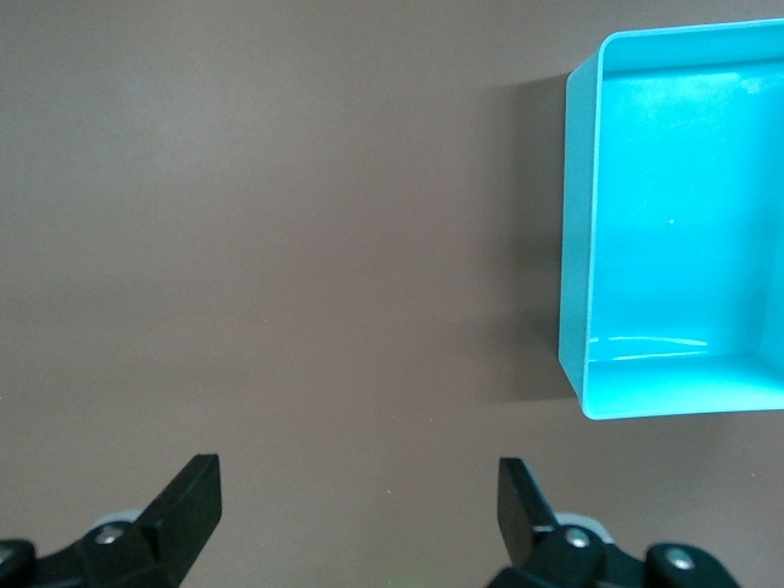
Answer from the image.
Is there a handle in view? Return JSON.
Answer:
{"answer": false}
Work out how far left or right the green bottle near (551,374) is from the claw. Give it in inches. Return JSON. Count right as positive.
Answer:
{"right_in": null}
